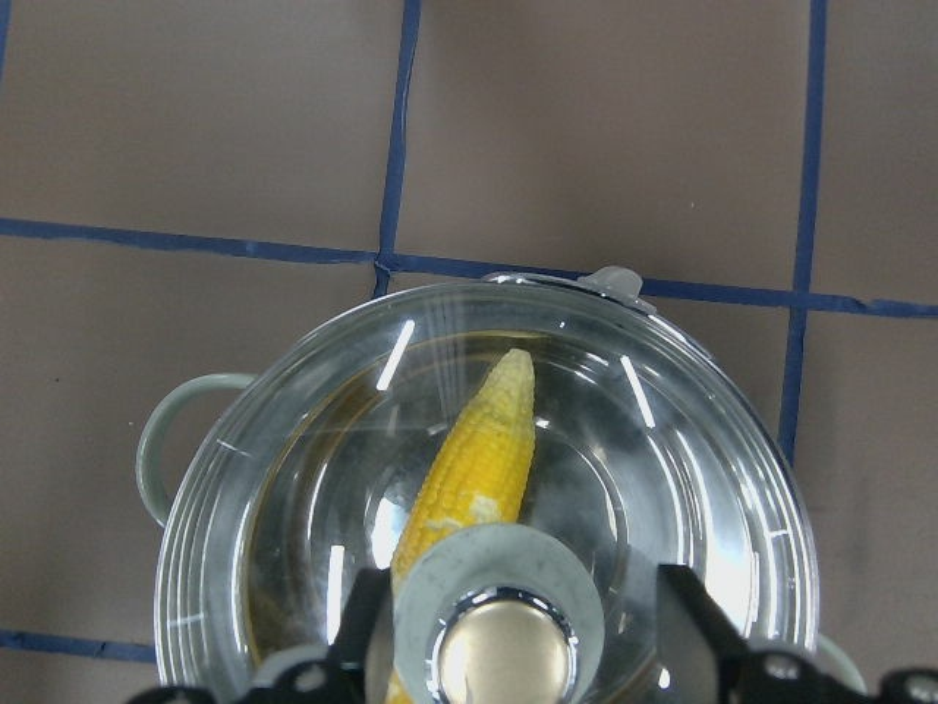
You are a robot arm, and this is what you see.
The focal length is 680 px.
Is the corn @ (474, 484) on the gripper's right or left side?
Left

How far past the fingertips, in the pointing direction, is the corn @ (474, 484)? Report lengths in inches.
About 5.4 in

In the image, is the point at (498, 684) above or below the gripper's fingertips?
Below

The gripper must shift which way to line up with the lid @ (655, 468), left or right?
Right

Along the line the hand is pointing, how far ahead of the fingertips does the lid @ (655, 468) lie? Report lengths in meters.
About 0.179 m

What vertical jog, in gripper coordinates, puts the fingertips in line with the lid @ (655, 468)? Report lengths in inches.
Down: 0.8 in

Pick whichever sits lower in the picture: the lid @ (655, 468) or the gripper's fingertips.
The gripper's fingertips

